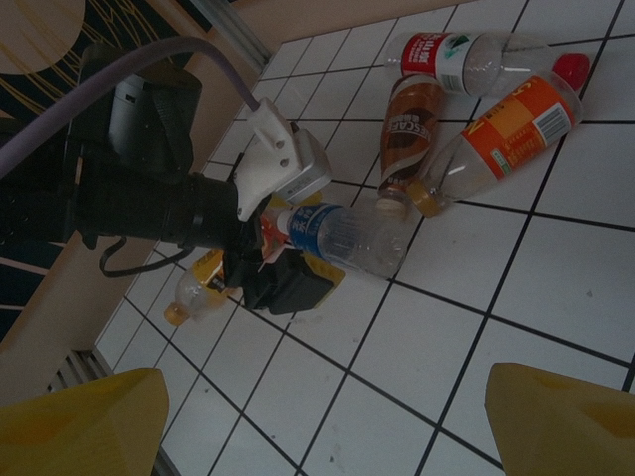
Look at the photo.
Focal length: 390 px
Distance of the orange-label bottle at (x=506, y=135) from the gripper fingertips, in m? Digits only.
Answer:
0.315
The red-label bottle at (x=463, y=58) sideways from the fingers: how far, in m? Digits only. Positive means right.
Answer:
+0.146
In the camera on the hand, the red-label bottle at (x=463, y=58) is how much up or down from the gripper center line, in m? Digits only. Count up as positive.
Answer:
+0.064
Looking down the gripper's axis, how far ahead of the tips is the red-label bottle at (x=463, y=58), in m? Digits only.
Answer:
0.373
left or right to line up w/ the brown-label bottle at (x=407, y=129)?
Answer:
right
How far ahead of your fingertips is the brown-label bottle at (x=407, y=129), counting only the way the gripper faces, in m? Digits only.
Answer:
0.351
